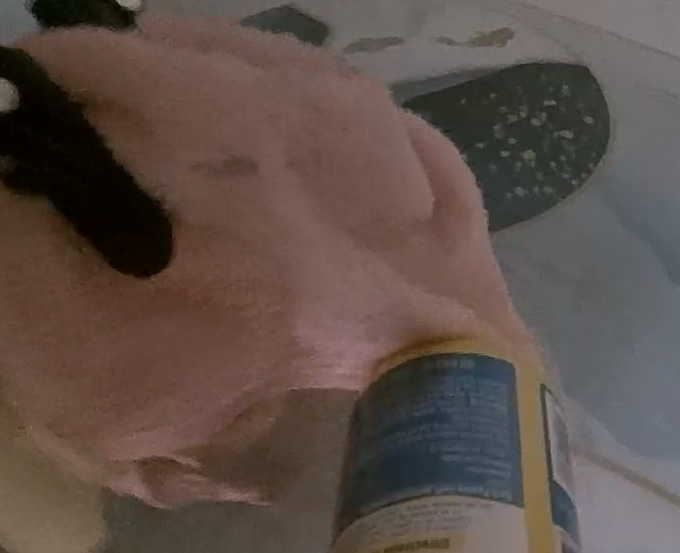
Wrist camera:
Input: Where in the image do you see a pink fluffy cloth, and how far from the camera (in inches)? If something is missing from the image, reply "none".
Output: (237,246), 5.9 inches
